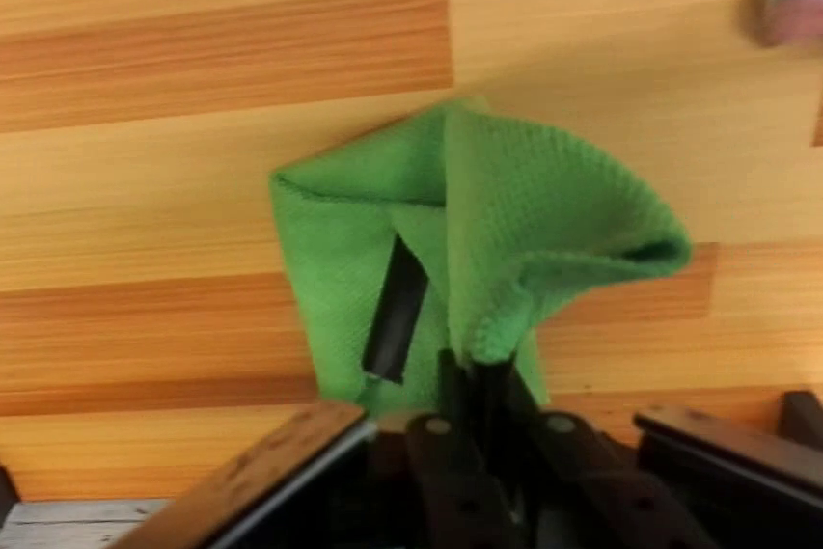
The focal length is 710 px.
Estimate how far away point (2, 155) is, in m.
0.254
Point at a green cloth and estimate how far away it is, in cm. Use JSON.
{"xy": [487, 223], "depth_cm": 15.8}
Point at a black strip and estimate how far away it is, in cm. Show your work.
Position in the image: (399, 311)
Edge pixels: (379, 380), (412, 253)
Span in the image = √((412 - 379)² + (380 - 253)²) = 131 px
True span ≈ 4.6 cm
Depth = focal length × true span / span in the image = 710 × 4.6 / 131 = 24.9 cm
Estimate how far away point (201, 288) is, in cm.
26.9
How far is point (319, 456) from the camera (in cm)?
11.4
